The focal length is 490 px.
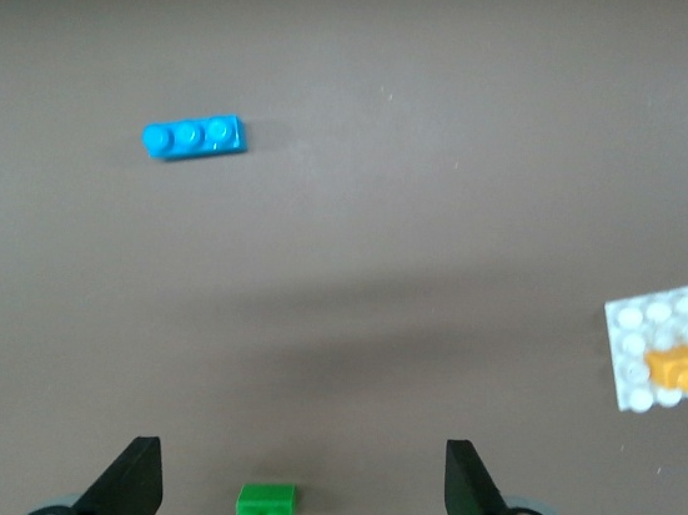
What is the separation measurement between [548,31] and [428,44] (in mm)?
126

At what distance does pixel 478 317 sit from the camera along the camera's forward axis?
54.4cm

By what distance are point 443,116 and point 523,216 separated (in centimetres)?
13.9

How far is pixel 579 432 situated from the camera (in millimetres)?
560

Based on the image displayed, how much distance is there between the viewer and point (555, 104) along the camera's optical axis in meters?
0.520

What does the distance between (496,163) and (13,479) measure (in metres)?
0.672

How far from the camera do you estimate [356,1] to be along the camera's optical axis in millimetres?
508

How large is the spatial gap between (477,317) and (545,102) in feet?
0.795

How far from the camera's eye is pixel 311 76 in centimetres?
51.6

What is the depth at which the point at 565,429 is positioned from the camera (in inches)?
22.02

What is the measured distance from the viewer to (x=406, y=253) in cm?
53.6

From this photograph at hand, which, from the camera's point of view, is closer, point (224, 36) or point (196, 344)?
point (224, 36)

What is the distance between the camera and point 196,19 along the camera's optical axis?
509 millimetres

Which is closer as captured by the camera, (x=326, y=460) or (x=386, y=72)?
(x=386, y=72)

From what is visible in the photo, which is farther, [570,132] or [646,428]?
[646,428]

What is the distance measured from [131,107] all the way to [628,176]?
1.781 ft

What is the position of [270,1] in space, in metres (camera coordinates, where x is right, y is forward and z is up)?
(-0.077, 0.508, 0.267)

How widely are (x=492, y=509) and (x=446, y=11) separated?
511mm

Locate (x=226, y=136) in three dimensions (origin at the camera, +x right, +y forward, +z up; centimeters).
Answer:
(-11.5, 47.4, 11.8)

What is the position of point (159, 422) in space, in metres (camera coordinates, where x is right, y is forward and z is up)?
(-0.216, 0.556, -0.193)

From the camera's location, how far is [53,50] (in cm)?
51.2
